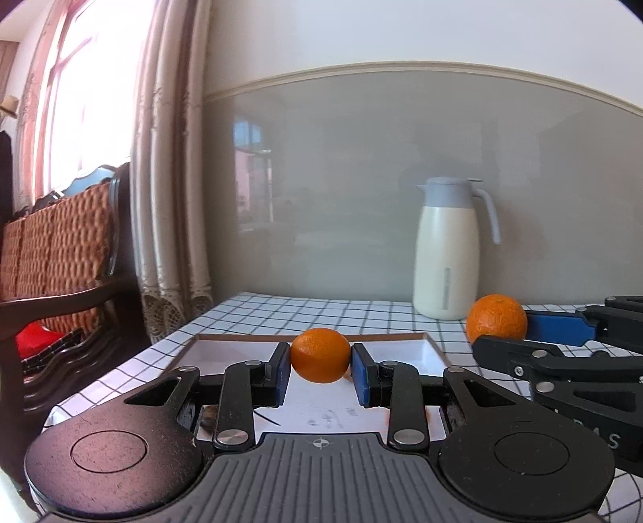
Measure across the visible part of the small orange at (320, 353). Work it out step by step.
Real span ~ 2.7 cm
Edges: (320, 328), (320, 382)
Span in the image = 382 - 328 = 54 px
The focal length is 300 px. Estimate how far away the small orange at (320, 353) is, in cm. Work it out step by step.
Distance from the camera = focal length * real span / span in the image = 300 * 2.7 / 54 = 15.0 cm
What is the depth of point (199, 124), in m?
0.662
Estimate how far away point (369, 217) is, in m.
0.671
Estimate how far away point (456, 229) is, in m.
0.514
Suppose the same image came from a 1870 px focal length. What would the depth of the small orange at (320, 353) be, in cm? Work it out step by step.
Distance from the camera = focal length * real span / span in the image = 1870 * 2.7 / 54 = 93.5 cm
